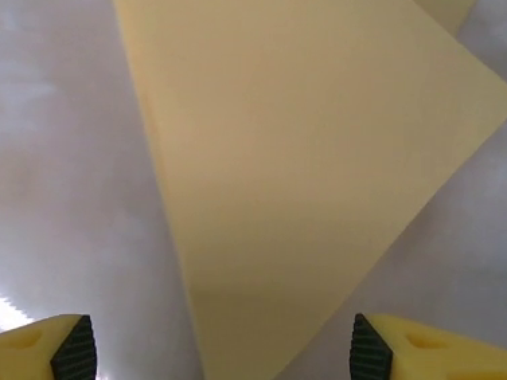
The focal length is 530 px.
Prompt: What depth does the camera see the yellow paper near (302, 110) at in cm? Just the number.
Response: 12.5

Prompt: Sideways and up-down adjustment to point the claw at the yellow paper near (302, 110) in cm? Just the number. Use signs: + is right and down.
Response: 1.9, -2.5

